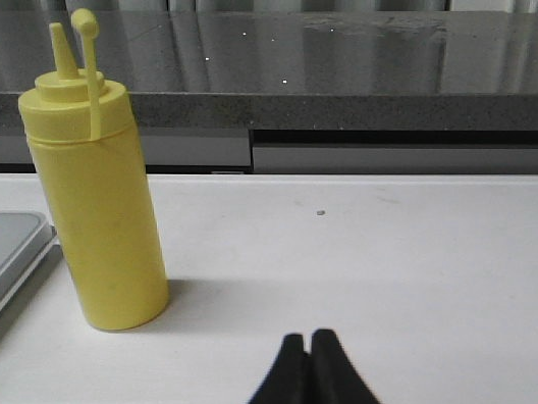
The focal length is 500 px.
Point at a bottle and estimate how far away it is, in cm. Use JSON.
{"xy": [77, 114], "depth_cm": 28.1}
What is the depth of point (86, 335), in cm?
35.8
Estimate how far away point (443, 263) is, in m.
0.430
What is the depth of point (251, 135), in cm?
57.8
